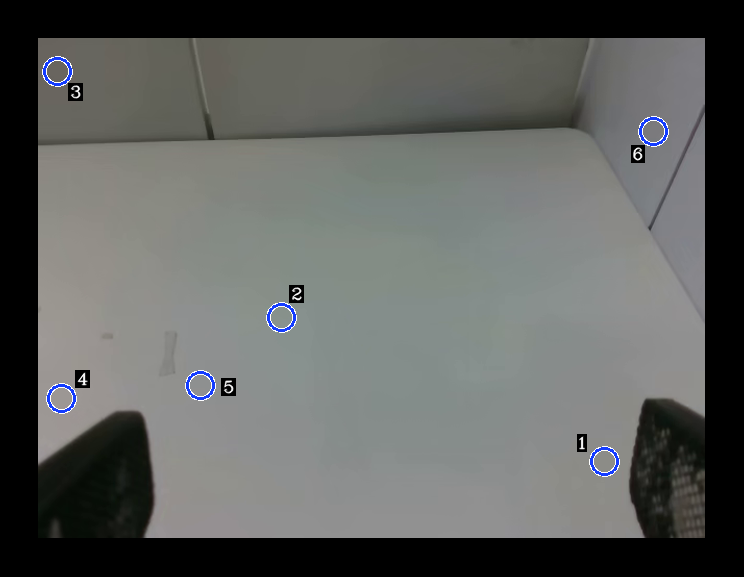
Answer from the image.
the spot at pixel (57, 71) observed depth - 628mm
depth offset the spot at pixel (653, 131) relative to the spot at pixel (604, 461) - 158mm
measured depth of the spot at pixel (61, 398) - 433mm
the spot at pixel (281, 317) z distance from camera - 493mm
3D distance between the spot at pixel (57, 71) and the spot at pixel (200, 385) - 385mm
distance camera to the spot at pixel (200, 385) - 445mm
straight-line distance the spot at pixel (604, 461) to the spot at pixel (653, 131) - 316mm
